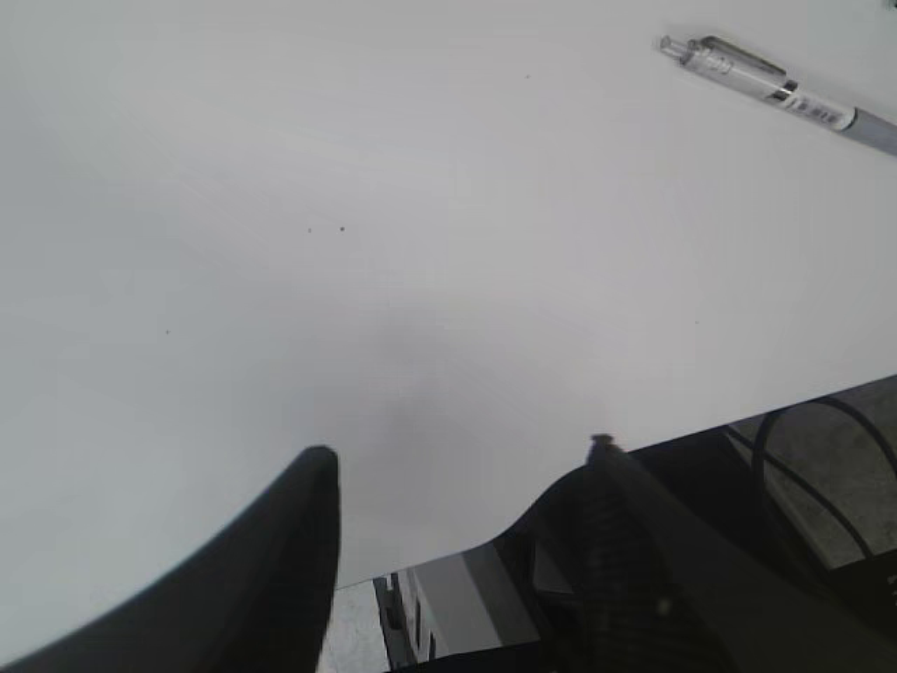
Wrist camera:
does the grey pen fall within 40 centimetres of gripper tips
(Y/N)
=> Y
